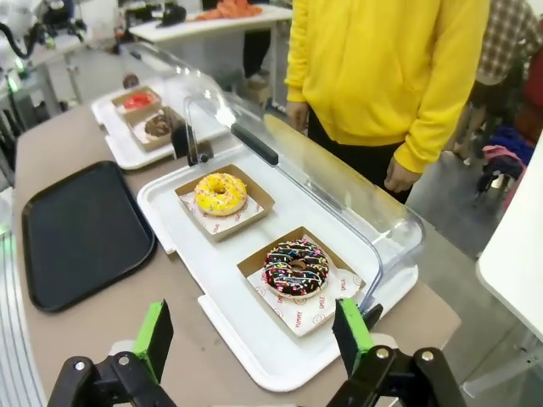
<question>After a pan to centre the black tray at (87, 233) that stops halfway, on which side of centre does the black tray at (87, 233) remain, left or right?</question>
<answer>left</answer>
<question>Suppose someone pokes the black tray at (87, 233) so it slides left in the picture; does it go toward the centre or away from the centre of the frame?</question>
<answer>away from the centre</answer>
